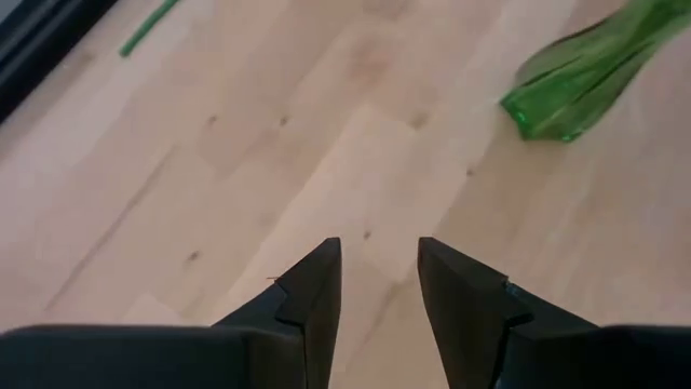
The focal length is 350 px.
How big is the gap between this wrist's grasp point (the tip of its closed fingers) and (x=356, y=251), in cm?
13.1

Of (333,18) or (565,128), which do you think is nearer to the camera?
(565,128)

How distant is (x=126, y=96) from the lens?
0.26 m

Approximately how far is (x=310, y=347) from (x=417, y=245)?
18.4 centimetres

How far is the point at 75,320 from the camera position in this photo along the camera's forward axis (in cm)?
23.1

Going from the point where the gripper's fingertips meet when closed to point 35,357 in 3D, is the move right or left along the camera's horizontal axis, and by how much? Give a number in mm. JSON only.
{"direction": "left", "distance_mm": 42}

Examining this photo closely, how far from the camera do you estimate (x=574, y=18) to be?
273 mm

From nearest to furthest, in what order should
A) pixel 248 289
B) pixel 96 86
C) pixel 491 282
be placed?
pixel 491 282 < pixel 248 289 < pixel 96 86

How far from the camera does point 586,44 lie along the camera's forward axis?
194 millimetres

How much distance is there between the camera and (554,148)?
0.25 meters

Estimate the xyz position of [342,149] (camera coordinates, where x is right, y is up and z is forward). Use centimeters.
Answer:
(-0.4, 3.5, 25.3)

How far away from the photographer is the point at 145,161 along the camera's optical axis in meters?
0.25

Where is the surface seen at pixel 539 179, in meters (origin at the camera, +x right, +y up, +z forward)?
(0.137, 0.013, 0.249)

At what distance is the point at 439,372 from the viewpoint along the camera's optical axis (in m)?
0.23

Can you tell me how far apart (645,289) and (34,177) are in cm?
43.4

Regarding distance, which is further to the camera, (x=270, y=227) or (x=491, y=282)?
(x=270, y=227)

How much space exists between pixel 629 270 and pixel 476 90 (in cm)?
16.4

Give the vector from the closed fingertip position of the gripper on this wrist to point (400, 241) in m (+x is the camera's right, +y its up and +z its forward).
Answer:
(0.025, -0.011, 0.131)

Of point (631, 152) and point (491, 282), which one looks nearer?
point (491, 282)

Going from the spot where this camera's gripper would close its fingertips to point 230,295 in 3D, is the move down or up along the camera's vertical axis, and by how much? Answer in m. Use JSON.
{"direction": "down", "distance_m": 0.046}

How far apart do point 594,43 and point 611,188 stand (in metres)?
0.11

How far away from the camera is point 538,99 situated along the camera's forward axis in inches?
9.08

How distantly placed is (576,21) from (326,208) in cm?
24.5

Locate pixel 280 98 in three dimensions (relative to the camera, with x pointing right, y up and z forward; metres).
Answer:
(-0.051, 0.074, 0.260)

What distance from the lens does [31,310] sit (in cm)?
23.2

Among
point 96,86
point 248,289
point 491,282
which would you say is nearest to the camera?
point 491,282

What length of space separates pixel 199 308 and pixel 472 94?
24.6 centimetres
